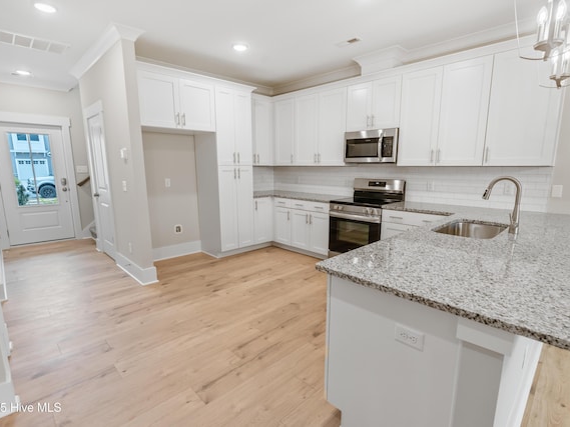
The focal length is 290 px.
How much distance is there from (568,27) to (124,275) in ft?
14.0

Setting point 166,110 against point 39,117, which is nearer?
point 166,110

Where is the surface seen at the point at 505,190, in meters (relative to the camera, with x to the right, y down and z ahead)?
(2.30, -0.24, 2.99)

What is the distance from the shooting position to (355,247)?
357cm

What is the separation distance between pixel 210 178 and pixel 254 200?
74cm

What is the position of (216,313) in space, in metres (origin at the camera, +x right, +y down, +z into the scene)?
(-0.63, 0.92, 2.70)

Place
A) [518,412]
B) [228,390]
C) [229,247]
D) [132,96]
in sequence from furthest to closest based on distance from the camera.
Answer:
[229,247] > [132,96] > [228,390] > [518,412]

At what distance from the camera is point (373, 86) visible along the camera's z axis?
357 centimetres

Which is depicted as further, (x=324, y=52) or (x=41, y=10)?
(x=324, y=52)

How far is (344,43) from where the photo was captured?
327cm

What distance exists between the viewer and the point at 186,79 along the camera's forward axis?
361 cm

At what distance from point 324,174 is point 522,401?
358cm

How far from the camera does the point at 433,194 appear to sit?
138 inches

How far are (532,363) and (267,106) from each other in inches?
173

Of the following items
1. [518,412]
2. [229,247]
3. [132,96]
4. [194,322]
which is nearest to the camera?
[518,412]

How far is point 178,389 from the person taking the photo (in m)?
1.80

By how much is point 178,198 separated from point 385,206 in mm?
2953

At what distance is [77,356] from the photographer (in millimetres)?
2116

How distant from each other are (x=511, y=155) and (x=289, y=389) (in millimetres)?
2856

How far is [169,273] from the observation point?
3.68m

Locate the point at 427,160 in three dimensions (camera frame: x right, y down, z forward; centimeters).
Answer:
(161, -60, 326)

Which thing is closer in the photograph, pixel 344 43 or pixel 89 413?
pixel 89 413

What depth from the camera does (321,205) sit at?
4.01 metres
